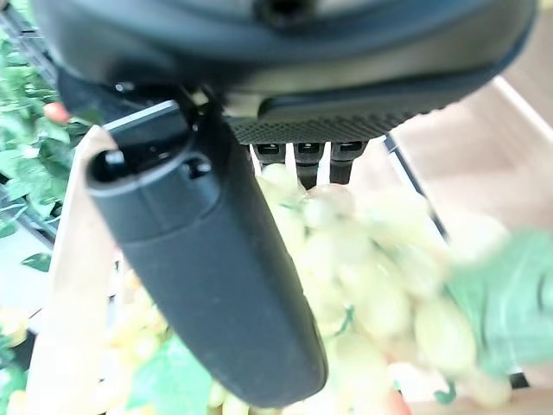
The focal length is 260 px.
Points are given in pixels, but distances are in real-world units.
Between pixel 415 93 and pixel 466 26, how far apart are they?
1.3 centimetres

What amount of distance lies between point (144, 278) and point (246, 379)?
1.73 inches

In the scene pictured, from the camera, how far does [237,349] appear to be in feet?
0.23

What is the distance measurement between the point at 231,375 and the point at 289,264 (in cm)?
3.7

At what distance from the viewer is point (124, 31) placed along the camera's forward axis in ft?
0.13

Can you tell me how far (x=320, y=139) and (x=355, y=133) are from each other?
11 millimetres

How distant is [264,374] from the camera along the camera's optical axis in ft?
0.25

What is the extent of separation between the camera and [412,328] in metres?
0.12

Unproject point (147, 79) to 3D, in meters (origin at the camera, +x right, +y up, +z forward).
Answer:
(-0.024, 0.026, 0.049)

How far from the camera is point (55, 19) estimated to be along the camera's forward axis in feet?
0.14

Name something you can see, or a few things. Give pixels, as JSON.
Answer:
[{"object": "grapes", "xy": [363, 259]}]

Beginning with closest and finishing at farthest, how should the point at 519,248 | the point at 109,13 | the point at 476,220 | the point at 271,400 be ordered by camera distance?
the point at 109,13 → the point at 271,400 → the point at 519,248 → the point at 476,220

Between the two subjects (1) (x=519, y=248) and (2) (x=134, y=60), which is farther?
(1) (x=519, y=248)

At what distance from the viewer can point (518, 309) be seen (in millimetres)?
100

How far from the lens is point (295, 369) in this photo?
0.08 metres

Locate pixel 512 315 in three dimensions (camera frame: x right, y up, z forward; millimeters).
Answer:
(95, -40, 101)

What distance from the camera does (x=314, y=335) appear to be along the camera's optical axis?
0.255 feet

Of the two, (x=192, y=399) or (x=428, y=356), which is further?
(x=192, y=399)
